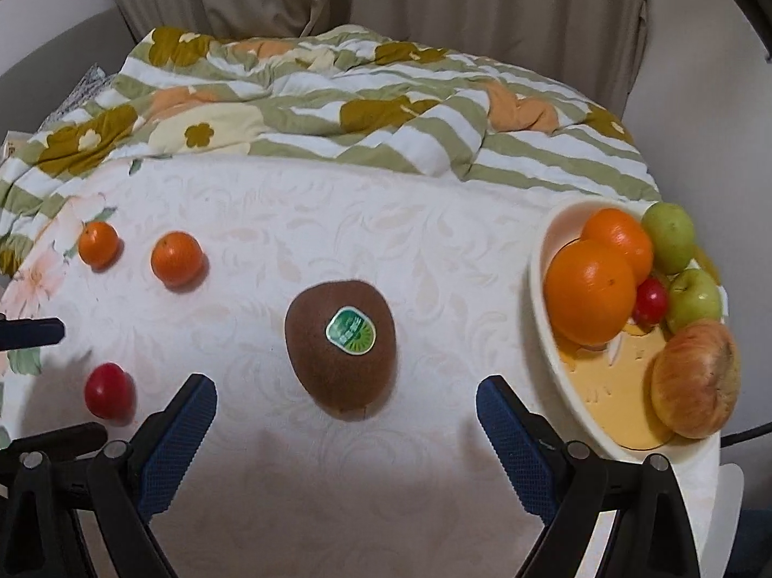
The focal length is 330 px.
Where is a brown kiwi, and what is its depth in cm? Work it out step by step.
Position in the image: (340, 341)
Edge pixels: (331, 282), (352, 410)
Span in the image = sqrt((352 - 331)^2 + (410 - 282)^2) = 130 px
Actual span ≈ 6.0 cm
Depth = focal length * actual span / span in the image = 330 * 6.0 / 130 = 15.2 cm
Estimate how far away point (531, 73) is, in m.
0.82
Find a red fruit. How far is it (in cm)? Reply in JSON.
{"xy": [109, 390], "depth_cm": 14.8}
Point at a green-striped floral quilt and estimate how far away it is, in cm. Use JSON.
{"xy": [288, 114], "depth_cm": 62.0}
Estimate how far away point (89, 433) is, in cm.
11.2
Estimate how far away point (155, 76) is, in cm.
75.3
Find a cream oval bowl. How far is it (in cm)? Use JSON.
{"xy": [541, 265], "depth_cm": 16.3}
